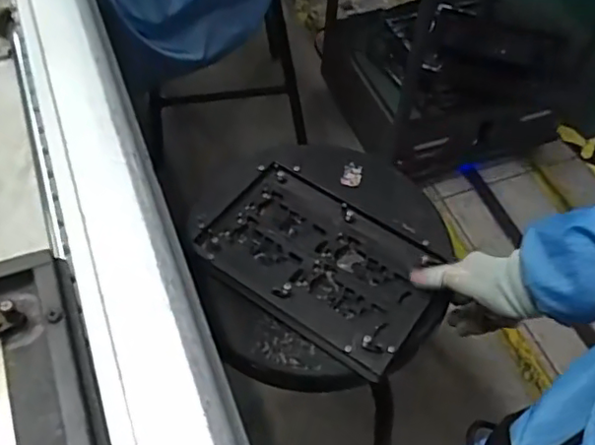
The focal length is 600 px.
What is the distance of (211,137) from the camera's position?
143.4 centimetres

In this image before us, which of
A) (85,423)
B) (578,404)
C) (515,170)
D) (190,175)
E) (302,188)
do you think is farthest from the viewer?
(515,170)

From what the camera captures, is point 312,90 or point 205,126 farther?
point 312,90

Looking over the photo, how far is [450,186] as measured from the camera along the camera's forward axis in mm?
1417

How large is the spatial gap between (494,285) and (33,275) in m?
0.415

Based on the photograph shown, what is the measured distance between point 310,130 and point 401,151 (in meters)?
0.319

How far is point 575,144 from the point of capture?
1.527 meters

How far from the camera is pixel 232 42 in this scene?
1.039m

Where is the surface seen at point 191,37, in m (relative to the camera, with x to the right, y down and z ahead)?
(-0.171, -0.298, 0.973)

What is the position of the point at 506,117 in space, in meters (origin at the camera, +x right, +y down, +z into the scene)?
(0.477, -0.239, 1.374)

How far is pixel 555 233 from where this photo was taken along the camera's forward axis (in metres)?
0.486

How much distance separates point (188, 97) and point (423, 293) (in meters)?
0.814

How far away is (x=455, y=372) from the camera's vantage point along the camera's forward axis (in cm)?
114.3

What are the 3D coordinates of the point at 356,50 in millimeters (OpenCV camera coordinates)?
(131, -384, 1347)

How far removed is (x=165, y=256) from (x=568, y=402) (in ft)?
0.891

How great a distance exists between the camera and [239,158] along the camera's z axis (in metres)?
1.405

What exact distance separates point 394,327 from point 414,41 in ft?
2.689

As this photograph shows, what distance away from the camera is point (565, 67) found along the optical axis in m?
1.381

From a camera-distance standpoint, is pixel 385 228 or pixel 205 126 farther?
pixel 205 126

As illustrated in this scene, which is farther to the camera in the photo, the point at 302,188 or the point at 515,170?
the point at 515,170

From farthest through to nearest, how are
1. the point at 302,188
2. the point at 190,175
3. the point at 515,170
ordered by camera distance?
the point at 515,170 > the point at 190,175 > the point at 302,188

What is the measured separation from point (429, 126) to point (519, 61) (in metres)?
0.233

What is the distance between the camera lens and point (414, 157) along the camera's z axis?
133.7cm
